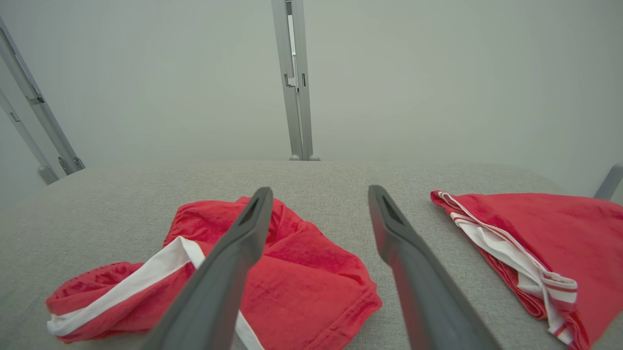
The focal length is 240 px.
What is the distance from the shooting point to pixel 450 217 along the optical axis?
304mm

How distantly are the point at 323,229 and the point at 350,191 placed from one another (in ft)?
0.321

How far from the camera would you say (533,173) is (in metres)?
0.440

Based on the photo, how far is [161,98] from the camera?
81.0cm

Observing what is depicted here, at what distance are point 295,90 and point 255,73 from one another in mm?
129

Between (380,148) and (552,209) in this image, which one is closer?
(552,209)

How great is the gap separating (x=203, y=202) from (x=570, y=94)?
90.9cm

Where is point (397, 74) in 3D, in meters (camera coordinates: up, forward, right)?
(0.274, 0.655, 0.238)

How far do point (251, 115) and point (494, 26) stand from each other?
0.700m

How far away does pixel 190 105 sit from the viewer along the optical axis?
80.6cm

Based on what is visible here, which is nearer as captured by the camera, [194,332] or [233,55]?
[194,332]

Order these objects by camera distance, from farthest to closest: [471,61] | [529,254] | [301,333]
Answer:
[471,61] → [529,254] → [301,333]

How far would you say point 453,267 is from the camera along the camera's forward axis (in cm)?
26.0

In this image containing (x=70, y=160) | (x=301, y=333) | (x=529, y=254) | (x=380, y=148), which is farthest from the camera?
(x=70, y=160)

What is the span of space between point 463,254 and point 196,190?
0.409m

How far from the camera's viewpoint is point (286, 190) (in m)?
0.404

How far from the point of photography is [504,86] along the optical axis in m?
0.624

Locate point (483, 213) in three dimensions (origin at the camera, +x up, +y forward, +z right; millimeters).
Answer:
(-49, 301, 218)

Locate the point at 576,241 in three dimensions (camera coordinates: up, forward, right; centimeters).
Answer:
(-7.4, 24.9, 29.0)

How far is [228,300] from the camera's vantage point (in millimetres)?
65

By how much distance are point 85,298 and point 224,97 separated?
27.02 inches

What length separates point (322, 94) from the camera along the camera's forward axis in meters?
0.718

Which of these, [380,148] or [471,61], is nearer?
[471,61]
